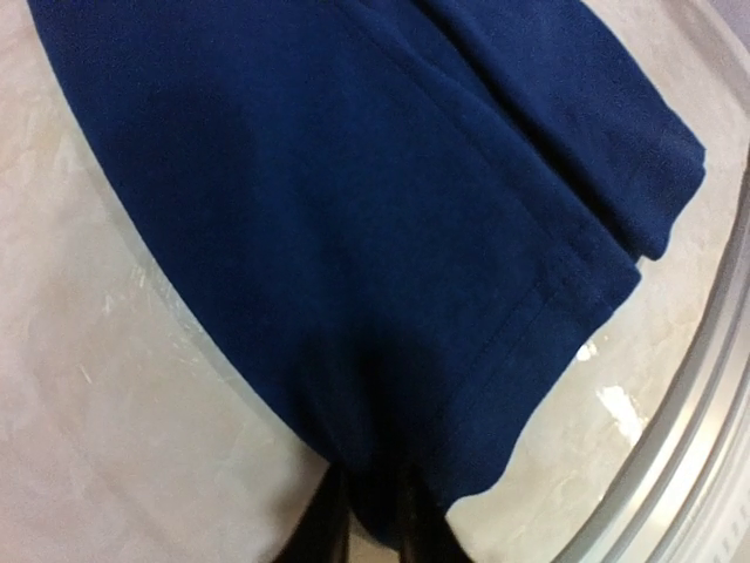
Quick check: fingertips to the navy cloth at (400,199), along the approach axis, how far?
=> Roughly 51mm ahead of the tips.
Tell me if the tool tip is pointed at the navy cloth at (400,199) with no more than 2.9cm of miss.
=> no
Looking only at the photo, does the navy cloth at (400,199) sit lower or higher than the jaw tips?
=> In the photo, the navy cloth at (400,199) appears higher than the jaw tips.
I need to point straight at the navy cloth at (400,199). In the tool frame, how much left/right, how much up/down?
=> It's 8mm to the right and 59mm up in the gripper's frame.
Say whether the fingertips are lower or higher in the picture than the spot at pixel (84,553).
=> In the picture, the fingertips appear higher than the spot at pixel (84,553).
